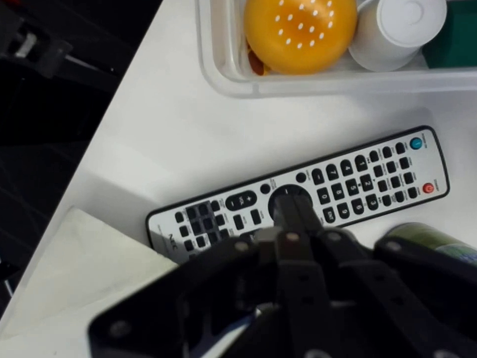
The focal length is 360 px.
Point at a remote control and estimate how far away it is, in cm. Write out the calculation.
Location: (383, 177)
Edges: (152, 246), (443, 158)
Size in the image = √((443 - 152)² + (246 - 158)²) = 304 px
Real size ≈ 21.2 cm
Depth = focal length · real size / size in the image = 360 · 21.2 / 304 = 25.1 cm
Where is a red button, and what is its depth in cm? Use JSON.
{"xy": [427, 188], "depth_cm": 25.5}
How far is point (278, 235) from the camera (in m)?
0.130
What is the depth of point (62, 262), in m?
0.245
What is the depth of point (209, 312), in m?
0.107
